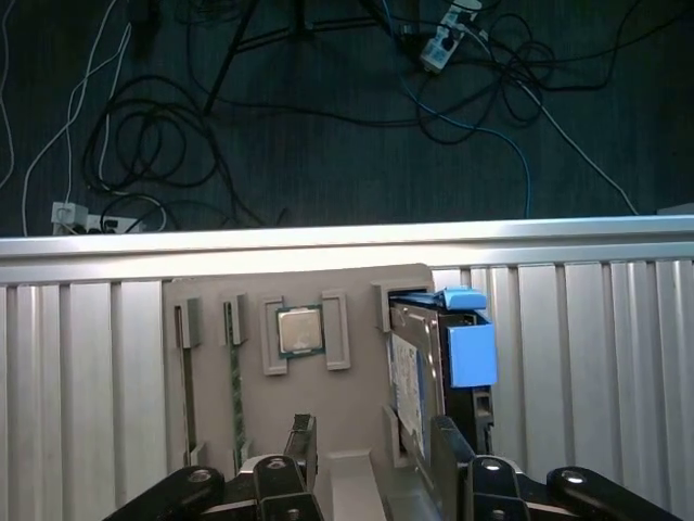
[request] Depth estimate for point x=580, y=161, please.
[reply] 120.7 centimetres, roughly.
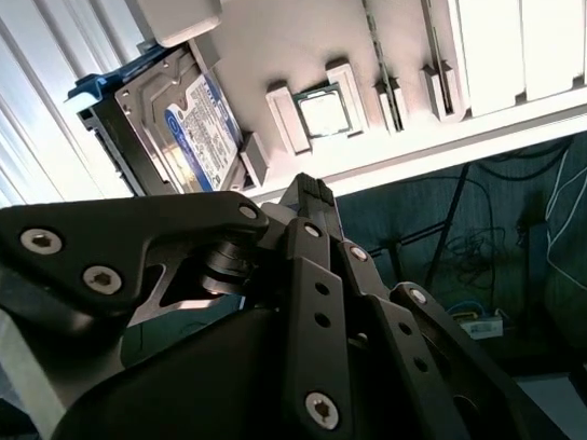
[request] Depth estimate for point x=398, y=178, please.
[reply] 36.5 centimetres, roughly.
